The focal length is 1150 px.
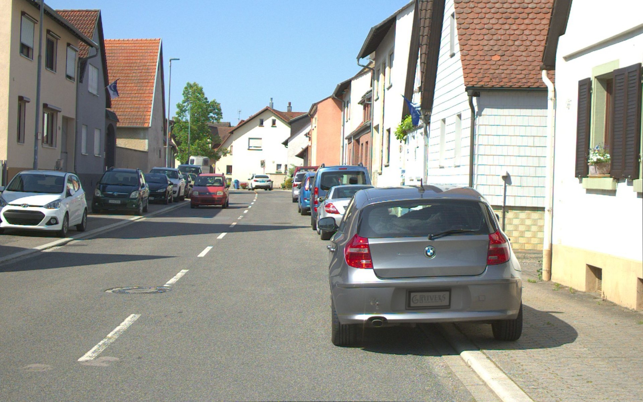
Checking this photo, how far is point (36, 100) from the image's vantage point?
129ft

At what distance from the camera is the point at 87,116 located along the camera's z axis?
49800mm

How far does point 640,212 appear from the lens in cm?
1306

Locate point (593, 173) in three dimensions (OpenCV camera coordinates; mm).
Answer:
(3490, -294, 14580)

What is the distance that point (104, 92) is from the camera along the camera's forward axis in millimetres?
54269

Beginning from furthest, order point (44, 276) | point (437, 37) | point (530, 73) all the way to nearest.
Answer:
point (437, 37), point (530, 73), point (44, 276)

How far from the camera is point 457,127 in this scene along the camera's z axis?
91.1 ft

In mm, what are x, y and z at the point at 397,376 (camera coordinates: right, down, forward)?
(613, 1400, 9034)

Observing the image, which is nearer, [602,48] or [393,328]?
[393,328]

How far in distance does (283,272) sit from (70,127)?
2946 centimetres

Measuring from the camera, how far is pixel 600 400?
7855mm

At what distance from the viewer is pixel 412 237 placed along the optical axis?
978 centimetres

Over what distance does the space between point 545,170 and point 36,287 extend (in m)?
11.3

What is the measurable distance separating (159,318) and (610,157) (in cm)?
592

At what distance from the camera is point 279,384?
8.54 m

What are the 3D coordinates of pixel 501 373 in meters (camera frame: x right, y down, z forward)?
(1.41, 1.36, 8.89)

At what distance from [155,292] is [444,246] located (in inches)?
250

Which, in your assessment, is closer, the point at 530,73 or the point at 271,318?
the point at 271,318

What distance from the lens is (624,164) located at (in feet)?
44.7

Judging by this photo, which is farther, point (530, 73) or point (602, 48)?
point (530, 73)

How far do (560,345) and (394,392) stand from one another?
267 centimetres

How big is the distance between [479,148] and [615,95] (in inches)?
381

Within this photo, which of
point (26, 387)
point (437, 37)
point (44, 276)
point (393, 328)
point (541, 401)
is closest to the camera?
point (541, 401)
